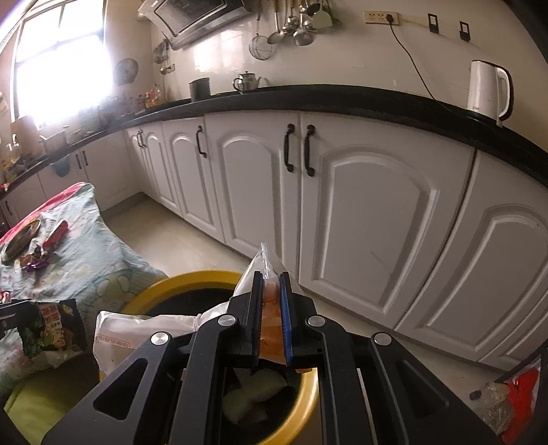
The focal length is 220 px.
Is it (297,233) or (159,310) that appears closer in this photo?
(159,310)

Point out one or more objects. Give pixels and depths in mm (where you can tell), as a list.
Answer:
- metal plate (20,238)
- bin (188,280): 290 mm

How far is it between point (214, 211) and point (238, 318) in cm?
89.0

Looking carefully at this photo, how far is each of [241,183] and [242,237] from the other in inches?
10.07

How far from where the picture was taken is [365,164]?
16.48 inches

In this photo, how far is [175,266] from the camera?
102.8cm

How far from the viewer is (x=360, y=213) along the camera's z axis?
0.484 metres

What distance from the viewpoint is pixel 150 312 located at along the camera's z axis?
25.8 centimetres

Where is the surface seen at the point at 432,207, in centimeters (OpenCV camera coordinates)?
(32.8, -3.2, 35.7)

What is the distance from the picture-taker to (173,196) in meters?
1.179

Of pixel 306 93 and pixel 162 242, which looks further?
pixel 162 242

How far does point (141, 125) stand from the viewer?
41.91 inches

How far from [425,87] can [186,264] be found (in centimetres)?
139.3

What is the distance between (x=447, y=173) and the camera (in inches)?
12.05

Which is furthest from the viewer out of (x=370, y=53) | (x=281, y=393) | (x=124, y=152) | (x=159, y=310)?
(x=124, y=152)

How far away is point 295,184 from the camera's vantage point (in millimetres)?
571

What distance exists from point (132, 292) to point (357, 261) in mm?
530

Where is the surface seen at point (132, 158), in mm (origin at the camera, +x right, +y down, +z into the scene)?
(-1147, -530, 1423)
